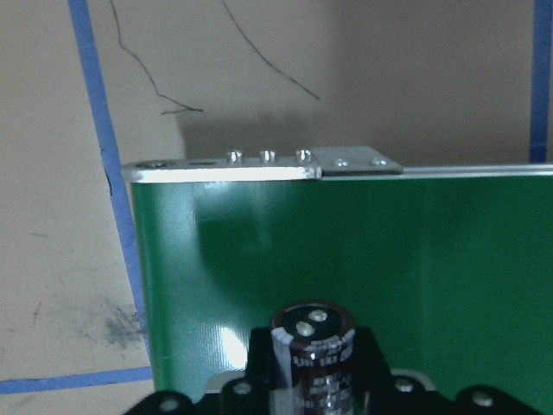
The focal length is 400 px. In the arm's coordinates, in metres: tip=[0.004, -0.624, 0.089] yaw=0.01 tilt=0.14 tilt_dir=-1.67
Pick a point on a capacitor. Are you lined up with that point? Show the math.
Capacitor: pixel (313, 354)
Where the gripper would land: (309, 352)
Error right in the picture ~ -0.001 m
Error up in the picture ~ 0.017 m
Picture right, in the arm's axes = (cos(yaw), sin(yaw)) = (cos(0.01), sin(0.01)) = (1.000, 0.010)
Picture up, in the arm's axes = (-sin(yaw), cos(yaw)) = (-0.010, 1.000)
Move = error right * picture right + error up * picture up = -0.001 * (1.000, 0.010) + 0.017 * (-0.010, 1.000) = (-0.001, 0.017) m
Target = tip + move = (0.004, -0.624) + (-0.001, 0.017) = (0.003, -0.607) m
Distance to move = sqrt((-0.001)**2 + 0.017**2) = 0.017 m
Lined up (within 0.02 m)? 0.017 < 0.02, so yes
